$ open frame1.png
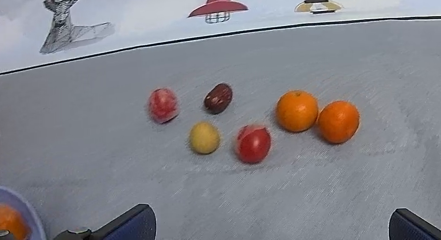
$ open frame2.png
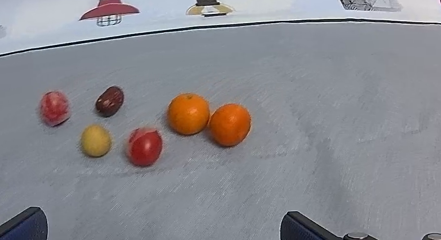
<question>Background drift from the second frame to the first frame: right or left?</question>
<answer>right</answer>
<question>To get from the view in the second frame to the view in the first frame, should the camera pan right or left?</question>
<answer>left</answer>
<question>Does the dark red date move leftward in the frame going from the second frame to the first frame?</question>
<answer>no</answer>
